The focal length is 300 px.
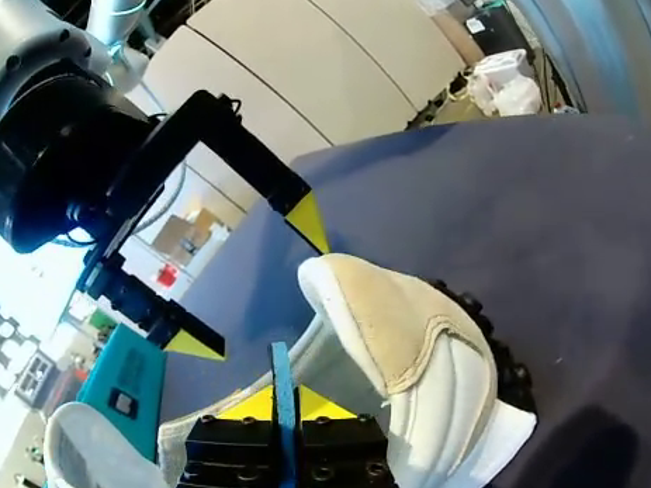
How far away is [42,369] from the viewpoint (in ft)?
5.785

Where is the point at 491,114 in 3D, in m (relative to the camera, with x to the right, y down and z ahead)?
(1.180, -0.921, 1.711)

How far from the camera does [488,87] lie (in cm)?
163.1

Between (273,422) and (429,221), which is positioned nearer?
(273,422)

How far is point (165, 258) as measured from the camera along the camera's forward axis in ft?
5.159

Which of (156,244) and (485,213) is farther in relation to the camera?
(156,244)

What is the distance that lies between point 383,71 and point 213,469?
2.600 m

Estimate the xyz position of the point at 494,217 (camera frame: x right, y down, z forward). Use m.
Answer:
(0.134, -0.024, 0.208)

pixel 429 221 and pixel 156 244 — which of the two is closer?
pixel 429 221

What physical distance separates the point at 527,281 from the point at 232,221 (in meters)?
2.194

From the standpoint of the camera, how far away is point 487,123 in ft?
0.957

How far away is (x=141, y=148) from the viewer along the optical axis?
0.109m

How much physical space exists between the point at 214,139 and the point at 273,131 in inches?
81.32

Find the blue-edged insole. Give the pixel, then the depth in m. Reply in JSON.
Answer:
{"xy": [283, 386], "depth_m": 0.105}

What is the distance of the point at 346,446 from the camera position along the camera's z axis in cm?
6.9

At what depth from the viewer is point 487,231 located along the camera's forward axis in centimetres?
20.5

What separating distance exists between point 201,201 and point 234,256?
1.561 m

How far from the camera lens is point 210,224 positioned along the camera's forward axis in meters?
1.702
